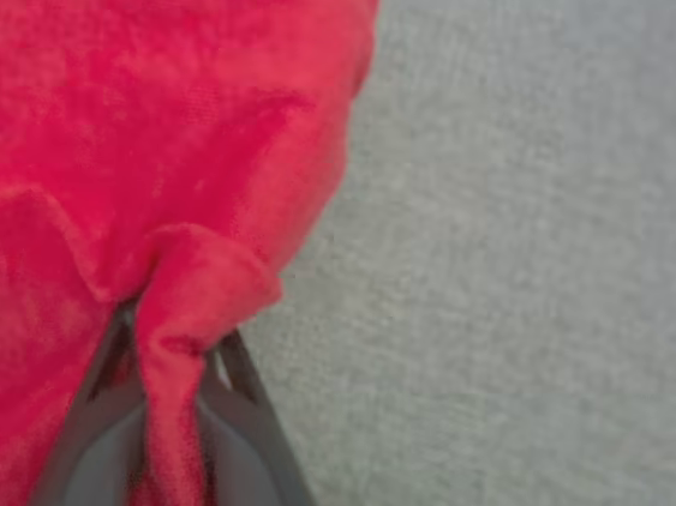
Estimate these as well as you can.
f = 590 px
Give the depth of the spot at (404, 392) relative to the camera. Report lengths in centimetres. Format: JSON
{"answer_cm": 12.9}
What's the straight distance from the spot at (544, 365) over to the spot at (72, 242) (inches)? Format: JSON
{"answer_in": 4.1}
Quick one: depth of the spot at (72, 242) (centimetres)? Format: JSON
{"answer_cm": 10.4}
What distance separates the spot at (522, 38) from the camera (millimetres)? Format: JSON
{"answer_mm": 171}
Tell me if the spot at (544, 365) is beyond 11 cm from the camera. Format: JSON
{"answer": true}
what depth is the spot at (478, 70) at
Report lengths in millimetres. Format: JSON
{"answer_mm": 163}
